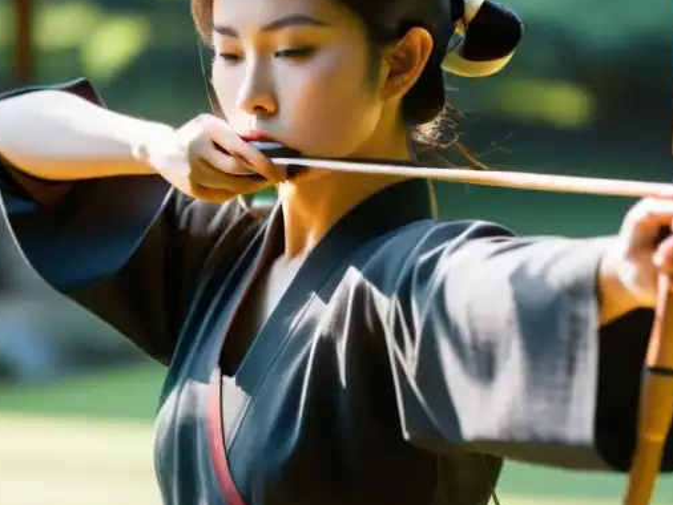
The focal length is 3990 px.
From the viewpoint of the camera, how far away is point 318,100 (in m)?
3.18

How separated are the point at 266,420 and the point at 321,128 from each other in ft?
0.80

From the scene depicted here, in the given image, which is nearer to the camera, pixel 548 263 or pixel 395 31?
pixel 548 263

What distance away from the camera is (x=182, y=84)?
106 feet

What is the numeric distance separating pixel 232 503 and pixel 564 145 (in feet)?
98.1

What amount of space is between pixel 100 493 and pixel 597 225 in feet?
52.0

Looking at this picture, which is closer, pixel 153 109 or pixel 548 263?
pixel 548 263

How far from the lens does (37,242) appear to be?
3.69 m

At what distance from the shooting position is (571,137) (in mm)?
32948

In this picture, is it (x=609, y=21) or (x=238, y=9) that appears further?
(x=609, y=21)

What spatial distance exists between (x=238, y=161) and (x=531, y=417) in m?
0.51

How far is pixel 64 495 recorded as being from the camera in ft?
39.0

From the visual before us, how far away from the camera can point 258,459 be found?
3.09m

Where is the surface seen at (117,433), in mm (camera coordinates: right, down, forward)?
(-764, 634, 13975)

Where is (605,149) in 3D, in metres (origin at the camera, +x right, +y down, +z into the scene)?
(2.21, -0.85, 32.69)

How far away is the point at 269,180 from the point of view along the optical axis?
10.2 ft

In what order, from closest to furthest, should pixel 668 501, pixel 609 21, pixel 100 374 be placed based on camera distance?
1. pixel 668 501
2. pixel 100 374
3. pixel 609 21

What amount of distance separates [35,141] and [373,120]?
466 mm

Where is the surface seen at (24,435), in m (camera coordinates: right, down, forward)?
(-1.08, 0.63, 13.87)

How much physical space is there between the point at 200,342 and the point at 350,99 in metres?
0.32

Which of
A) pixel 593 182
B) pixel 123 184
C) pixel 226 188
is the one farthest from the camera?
pixel 123 184

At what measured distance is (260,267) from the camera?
3440 mm

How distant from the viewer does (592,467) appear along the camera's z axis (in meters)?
2.65
